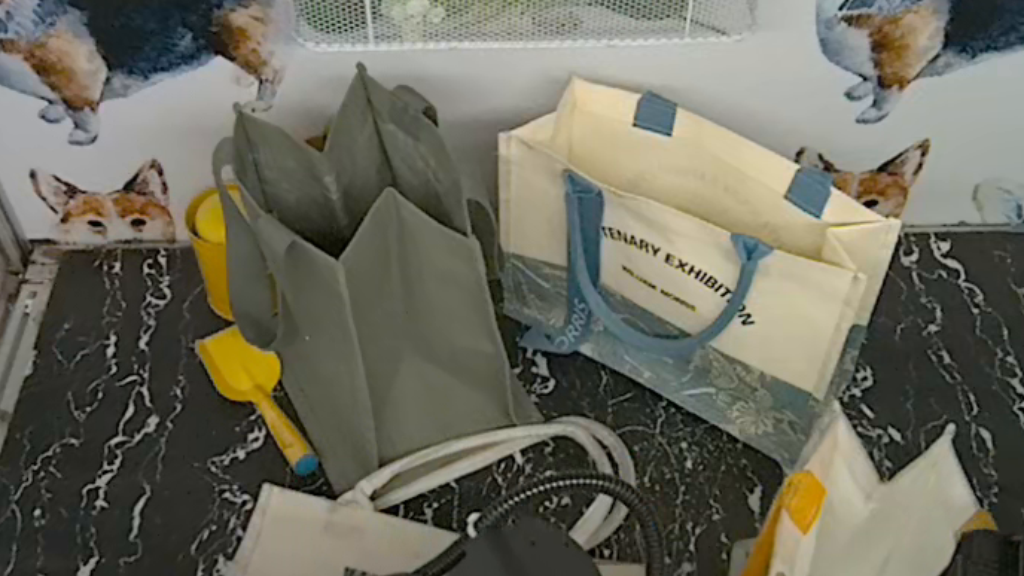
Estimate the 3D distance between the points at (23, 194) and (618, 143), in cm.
65.1
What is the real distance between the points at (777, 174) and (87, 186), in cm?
73.9
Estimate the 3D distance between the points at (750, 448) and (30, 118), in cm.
79.5
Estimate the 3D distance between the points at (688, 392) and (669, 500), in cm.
11.8
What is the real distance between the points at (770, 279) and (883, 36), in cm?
35.0
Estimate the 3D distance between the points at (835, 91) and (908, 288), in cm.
22.9
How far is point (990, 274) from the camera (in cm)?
121.7
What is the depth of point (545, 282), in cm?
110.9
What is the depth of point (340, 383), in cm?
91.6
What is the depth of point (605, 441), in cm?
105.8
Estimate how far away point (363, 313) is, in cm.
86.0
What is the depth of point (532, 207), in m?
1.021
